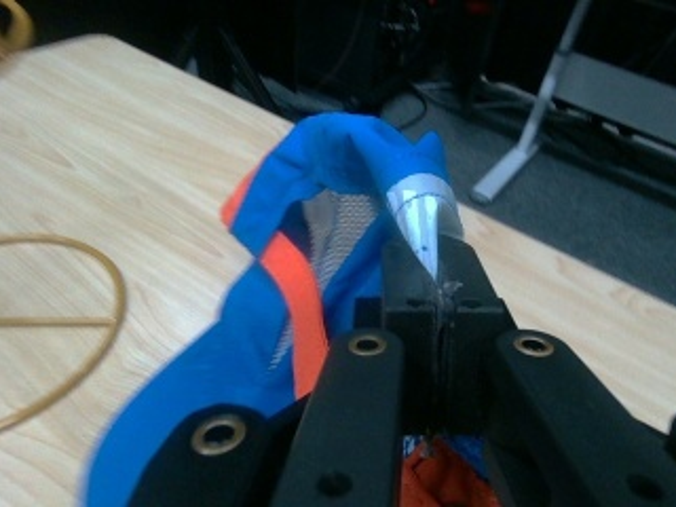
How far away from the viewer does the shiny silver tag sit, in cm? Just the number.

10.2

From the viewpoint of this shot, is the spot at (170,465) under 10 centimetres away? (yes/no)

yes

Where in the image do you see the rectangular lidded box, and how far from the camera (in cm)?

not found

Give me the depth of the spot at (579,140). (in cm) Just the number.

178.7

